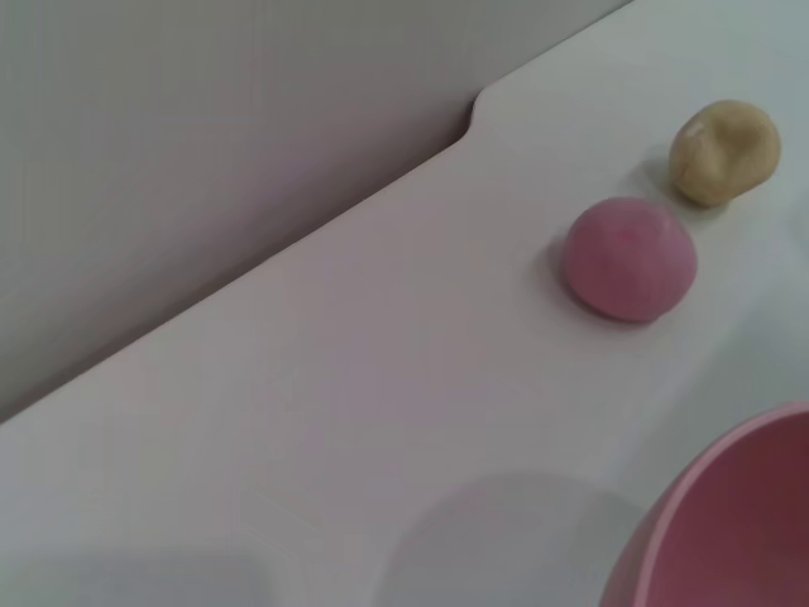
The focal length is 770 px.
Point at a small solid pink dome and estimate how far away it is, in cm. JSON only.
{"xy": [630, 256], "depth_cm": 36.9}
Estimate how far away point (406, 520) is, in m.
0.308
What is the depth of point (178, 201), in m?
0.348
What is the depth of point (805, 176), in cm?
48.9
